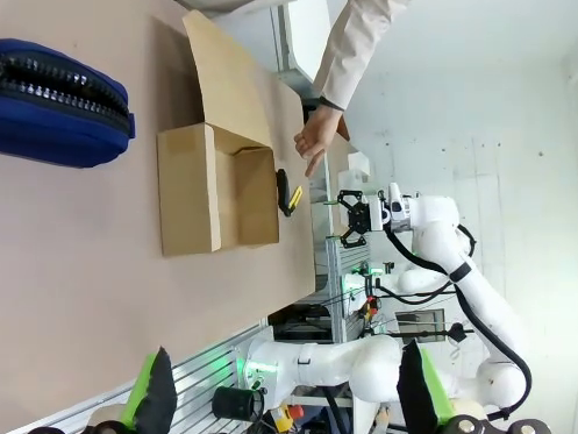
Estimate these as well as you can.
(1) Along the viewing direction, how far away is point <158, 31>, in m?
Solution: 0.613 m
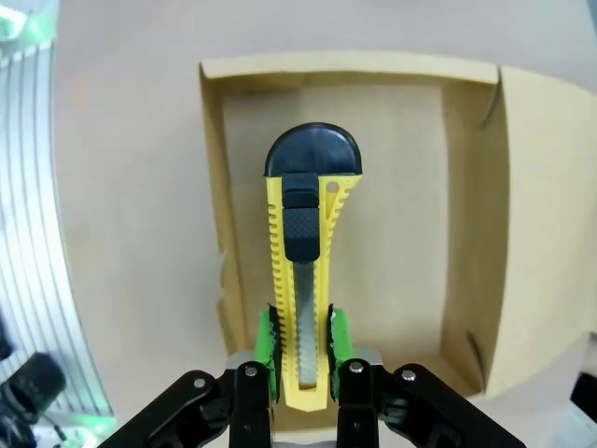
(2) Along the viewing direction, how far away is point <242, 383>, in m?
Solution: 0.094 m
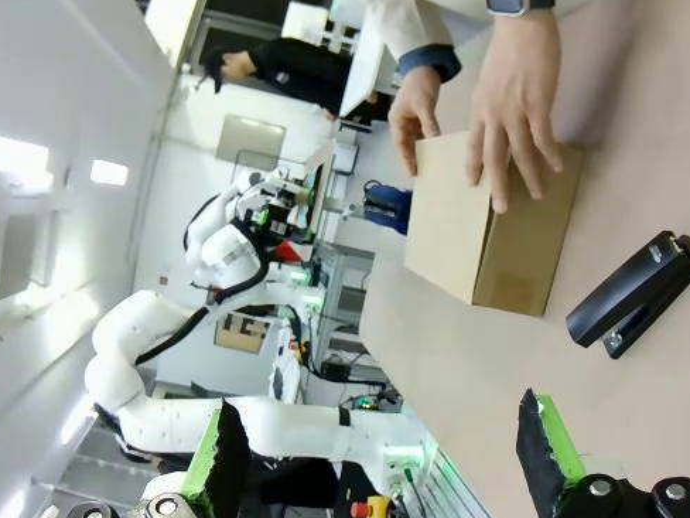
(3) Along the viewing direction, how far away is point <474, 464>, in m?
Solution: 0.585 m
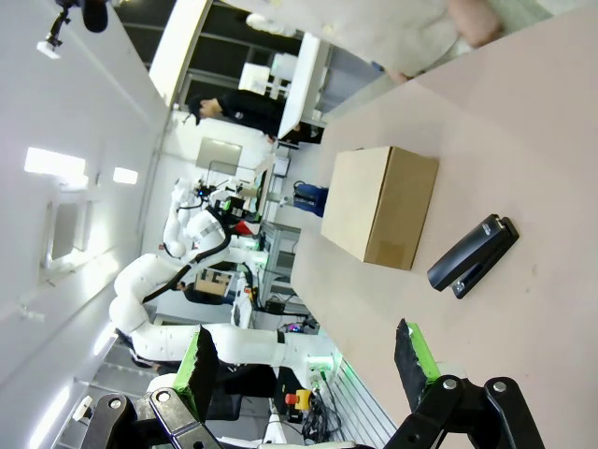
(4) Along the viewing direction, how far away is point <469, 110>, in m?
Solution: 0.440 m
